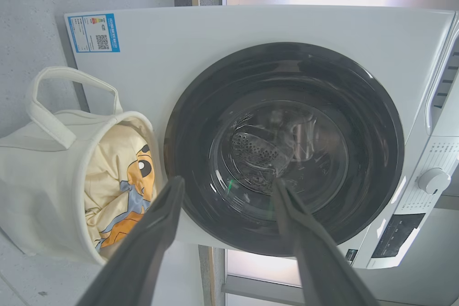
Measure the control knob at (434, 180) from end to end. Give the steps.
Real span ≈ 5.5 cm
Endpoints: (425, 191), (443, 170)
Span in pixels = sqrt((443 - 425)^2 + (191 - 170)^2) = 28 px
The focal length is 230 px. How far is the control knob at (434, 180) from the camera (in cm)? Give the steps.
Depth = focal length * real span / span in pixels = 230 * 5.5 / 28 = 45.2 cm
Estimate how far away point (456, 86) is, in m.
0.38
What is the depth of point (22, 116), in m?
0.42
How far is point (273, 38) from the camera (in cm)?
39.6
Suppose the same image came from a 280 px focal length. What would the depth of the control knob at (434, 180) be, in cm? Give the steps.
Depth = focal length * real span / span in pixels = 280 * 5.5 / 28 = 55.0 cm
